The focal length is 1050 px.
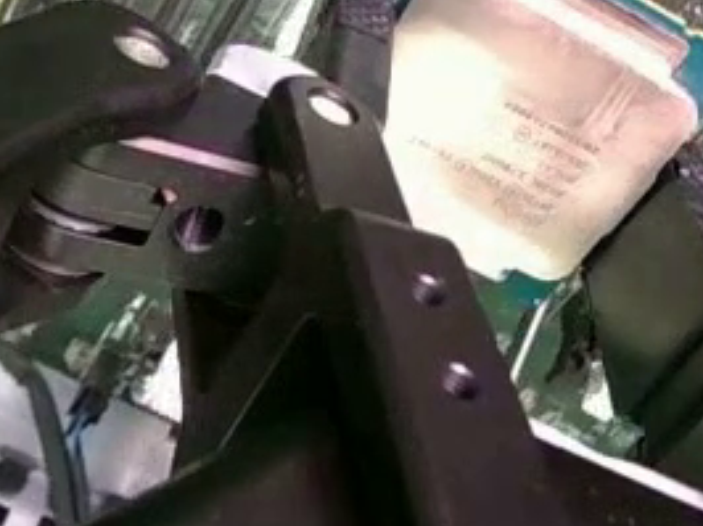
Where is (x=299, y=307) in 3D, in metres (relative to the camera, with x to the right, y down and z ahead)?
(-0.004, 0.004, 0.091)

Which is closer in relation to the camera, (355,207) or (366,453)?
(366,453)

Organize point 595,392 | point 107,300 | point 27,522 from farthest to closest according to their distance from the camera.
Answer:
point 27,522
point 107,300
point 595,392

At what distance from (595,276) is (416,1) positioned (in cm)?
5.0

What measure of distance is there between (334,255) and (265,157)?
23 mm

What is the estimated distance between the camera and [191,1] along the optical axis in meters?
0.19

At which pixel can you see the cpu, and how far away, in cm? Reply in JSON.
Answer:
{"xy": [516, 157], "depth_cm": 14.5}

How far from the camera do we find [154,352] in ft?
0.82

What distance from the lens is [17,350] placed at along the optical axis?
246 millimetres

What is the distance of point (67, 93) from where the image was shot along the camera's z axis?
9.4 cm

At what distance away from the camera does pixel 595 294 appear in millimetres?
152

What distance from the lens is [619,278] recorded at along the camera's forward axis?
148mm

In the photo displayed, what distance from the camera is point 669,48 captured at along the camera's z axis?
0.14 m

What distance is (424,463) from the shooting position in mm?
70

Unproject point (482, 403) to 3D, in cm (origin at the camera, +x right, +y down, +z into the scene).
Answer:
(1.0, 1.0, 7.7)

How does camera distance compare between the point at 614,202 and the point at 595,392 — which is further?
the point at 595,392

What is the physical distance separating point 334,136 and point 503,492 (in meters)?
0.05
